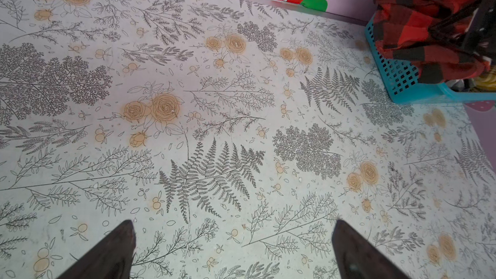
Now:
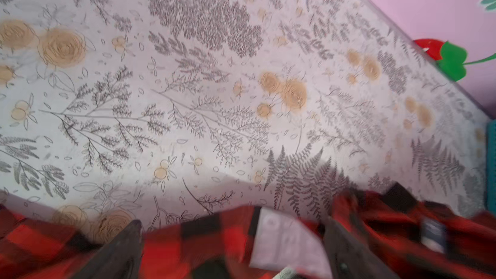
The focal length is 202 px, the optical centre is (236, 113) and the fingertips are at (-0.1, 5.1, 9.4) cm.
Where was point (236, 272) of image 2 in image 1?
out of view
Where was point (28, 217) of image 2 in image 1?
out of view
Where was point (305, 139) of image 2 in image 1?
[193, 141]
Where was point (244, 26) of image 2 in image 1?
[84, 75]
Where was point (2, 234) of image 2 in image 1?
out of view
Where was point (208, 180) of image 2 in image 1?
[102, 237]
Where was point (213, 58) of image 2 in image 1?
[60, 122]
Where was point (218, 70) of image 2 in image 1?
[71, 130]
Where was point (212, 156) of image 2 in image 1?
[97, 213]
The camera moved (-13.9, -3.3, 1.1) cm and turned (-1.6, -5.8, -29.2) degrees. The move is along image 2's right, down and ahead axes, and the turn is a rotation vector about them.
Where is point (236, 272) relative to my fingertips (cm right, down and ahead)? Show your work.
Same point in image 1: out of view, so can't triangulate
Depth ≈ 18.8 cm
Right of the camera ≈ 0.1 cm
Down from the camera ≈ 13.9 cm
From the fingertips = (right, down, depth) - fingertips = (0.1, 13.9, 18.8) - (-0.1, 5.1, 9.4) = (0.2, 8.8, 9.4) cm
Is that point where the fingertips would close? no
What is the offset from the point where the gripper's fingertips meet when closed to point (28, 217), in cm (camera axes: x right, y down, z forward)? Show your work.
Same point in image 1: out of view, so can't triangulate
Depth ≈ 17.8 cm
Right of the camera ≈ -18.4 cm
Down from the camera ≈ 8.6 cm
From the fingertips = (right, down, depth) - fingertips = (-18.4, 8.6, 17.8) - (-0.1, 5.1, 9.4) = (-18.3, 3.5, 8.4) cm
Is that point where the fingertips would close? no
